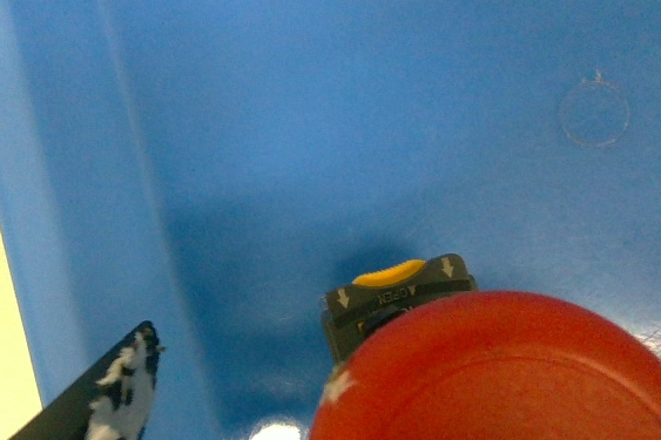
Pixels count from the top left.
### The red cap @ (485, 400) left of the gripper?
No.

